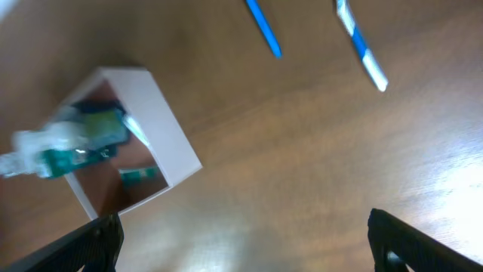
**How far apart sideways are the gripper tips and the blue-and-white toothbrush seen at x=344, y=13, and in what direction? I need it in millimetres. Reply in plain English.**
In the left-right direction, the blue-and-white toothbrush seen at x=344, y=13 is displaced from the claw by 128 millimetres right.

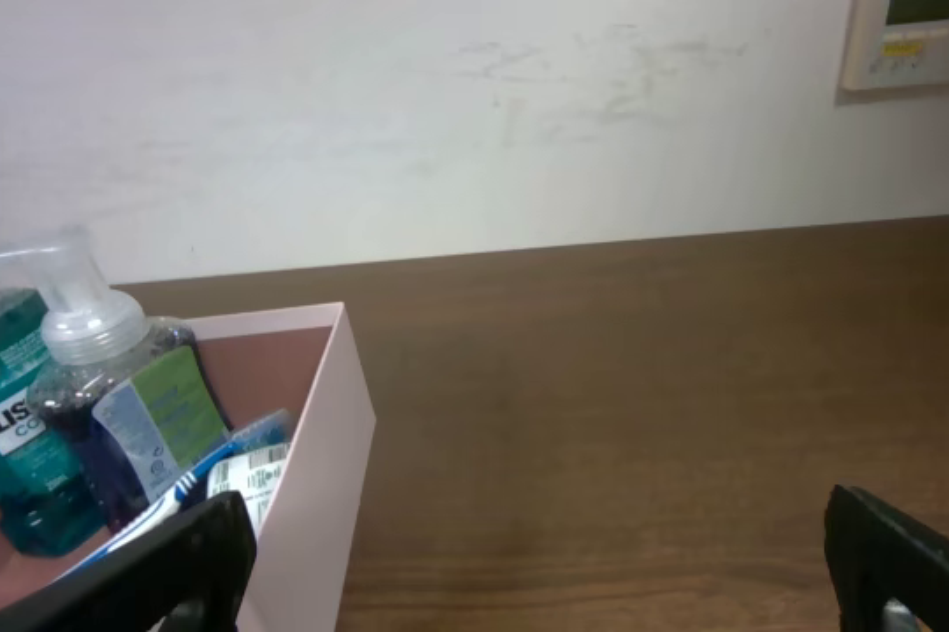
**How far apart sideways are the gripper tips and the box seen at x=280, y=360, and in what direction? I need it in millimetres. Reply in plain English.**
In the left-right direction, the box seen at x=280, y=360 is displaced from the claw by 153 millimetres left.

